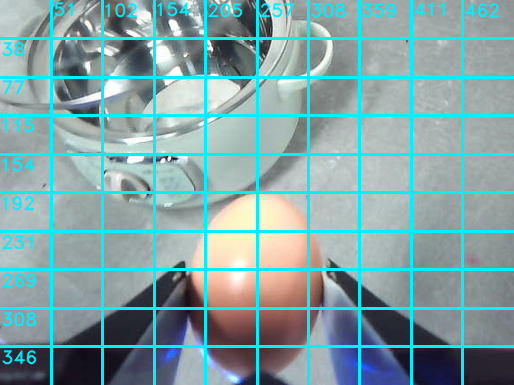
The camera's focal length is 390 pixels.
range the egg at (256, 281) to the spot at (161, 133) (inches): 9
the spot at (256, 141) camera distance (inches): 14
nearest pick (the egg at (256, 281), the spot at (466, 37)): egg at (256, 281)
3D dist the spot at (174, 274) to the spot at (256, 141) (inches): 10
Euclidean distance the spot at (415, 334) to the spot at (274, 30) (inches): 12
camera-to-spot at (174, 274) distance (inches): 5
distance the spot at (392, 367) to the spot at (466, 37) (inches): 20
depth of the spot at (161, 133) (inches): 12
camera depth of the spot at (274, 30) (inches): 13
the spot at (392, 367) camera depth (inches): 3
